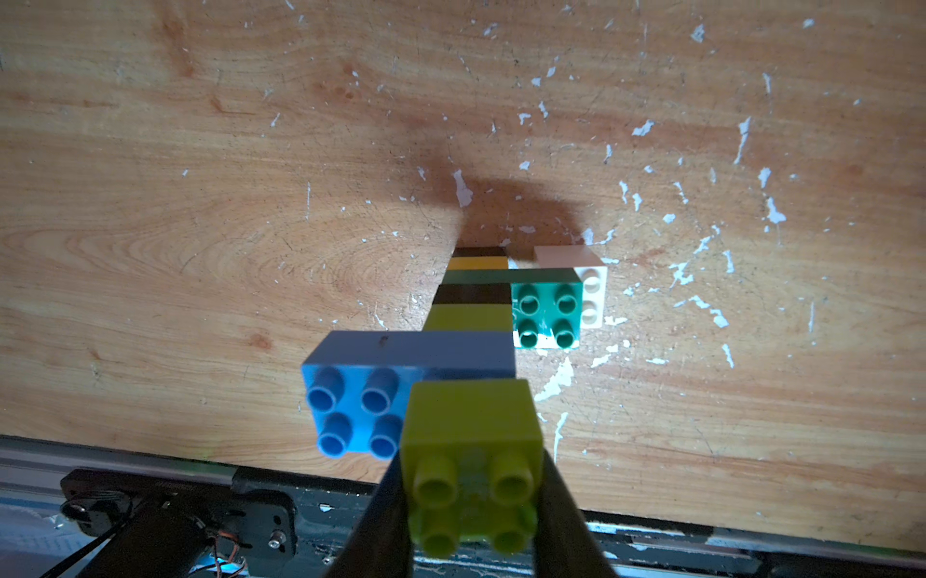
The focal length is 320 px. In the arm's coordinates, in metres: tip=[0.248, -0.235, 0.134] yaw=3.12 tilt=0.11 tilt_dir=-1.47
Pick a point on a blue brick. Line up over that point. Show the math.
Blue brick: pixel (361, 370)
Spot straight below the gripper: (470, 294)
Gap right in the picture ~ -0.027 m
Gap up in the picture ~ 0.032 m, after correcting for the viewing angle (in raw pixels, the point is below the landing spot)
Picture right, in the arm's axes = (cos(yaw), sin(yaw)) = (cos(3.12), sin(3.12)) = (-1.000, 0.022)
Picture up, in the arm's axes = (-sin(yaw), cos(yaw)) = (-0.022, -1.000)
Move = gap right * picture right + gap up * picture up = -0.027 * (-1.000, 0.022) + 0.032 * (-0.022, -1.000) = (0.026, -0.033) m
Target = tip + move = (0.248, -0.235) + (0.026, -0.033) = (0.274, -0.268) m
Distance to move = sqrt(0.026**2 + (-0.033)**2) = 0.042 m
Already lined up (within 0.02 m)? 0.042 >= 0.02, so no
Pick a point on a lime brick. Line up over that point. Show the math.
Lime brick: pixel (470, 454)
Spot straight below the gripper: (470, 294)
Gap right in the picture ~ 0.001 m
Gap up in the picture ~ 0.030 m, after correcting for the viewing angle (in raw pixels, the point is below the landing spot)
Picture right, in the arm's axes = (cos(yaw), sin(yaw)) = (cos(3.12), sin(3.12)) = (-1.000, 0.022)
Picture up, in the arm's axes = (-sin(yaw), cos(yaw)) = (-0.022, -1.000)
Move = gap right * picture right + gap up * picture up = 0.001 * (-1.000, 0.022) + 0.030 * (-0.022, -1.000) = (-0.002, -0.030) m
Target = tip + move = (0.248, -0.235) + (-0.002, -0.030) = (0.246, -0.265) m
Distance to move = sqrt((-0.002)**2 + (-0.030)**2) = 0.030 m
Already lined up (within 0.02 m)? 0.030 >= 0.02, so no
